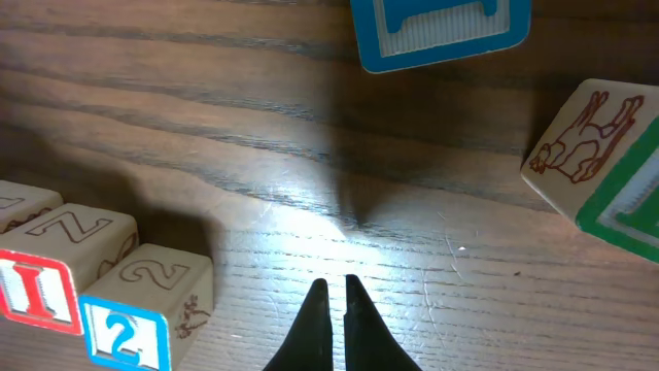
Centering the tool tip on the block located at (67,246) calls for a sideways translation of 8.1 cm left.
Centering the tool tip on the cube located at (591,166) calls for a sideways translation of 5.6 cm right.
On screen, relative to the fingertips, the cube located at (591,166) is higher.
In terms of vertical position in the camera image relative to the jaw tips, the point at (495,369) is further down.
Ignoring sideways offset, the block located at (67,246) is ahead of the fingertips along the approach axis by 1.3 cm.
